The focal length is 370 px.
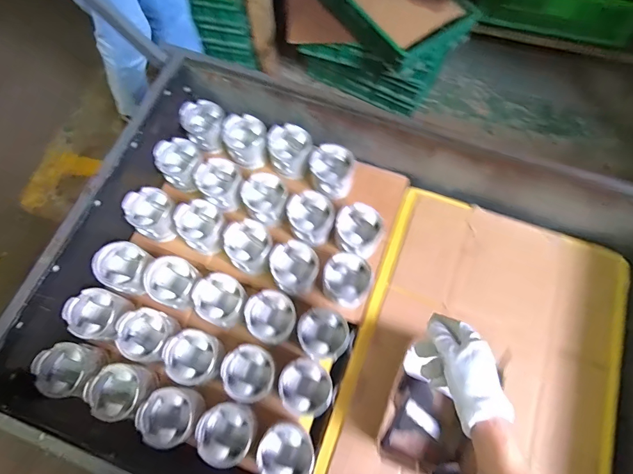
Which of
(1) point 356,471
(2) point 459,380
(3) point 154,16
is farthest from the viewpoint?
(3) point 154,16

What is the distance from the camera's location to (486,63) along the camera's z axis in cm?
147.4

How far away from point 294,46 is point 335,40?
146mm

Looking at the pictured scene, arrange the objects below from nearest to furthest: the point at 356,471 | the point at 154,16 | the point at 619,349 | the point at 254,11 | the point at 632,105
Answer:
the point at 356,471 < the point at 619,349 < the point at 154,16 < the point at 254,11 < the point at 632,105

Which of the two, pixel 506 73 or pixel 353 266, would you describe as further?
pixel 506 73

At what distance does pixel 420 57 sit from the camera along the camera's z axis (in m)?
1.18

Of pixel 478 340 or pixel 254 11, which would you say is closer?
pixel 478 340

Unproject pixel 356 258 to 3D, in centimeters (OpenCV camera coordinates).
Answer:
(7.8, 4.2, 72.4)

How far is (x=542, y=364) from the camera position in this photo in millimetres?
721

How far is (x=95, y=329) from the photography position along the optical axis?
2.190ft

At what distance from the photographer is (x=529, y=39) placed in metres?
1.40

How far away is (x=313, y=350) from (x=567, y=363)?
496mm

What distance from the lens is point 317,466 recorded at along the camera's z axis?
0.66m

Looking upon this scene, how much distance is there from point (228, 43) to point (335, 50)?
38.2cm

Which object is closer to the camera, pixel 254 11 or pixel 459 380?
pixel 459 380

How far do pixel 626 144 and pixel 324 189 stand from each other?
1396 millimetres

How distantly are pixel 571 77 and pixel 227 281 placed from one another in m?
1.53

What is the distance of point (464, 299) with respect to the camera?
773 mm

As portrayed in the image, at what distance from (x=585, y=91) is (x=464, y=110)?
1.442ft

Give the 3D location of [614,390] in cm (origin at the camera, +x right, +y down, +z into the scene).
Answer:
(56.0, 28.9, 70.1)

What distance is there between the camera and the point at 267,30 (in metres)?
1.30

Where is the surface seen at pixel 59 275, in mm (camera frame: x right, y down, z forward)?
(-440, 66, 635)

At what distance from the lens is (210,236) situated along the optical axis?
73.2 cm
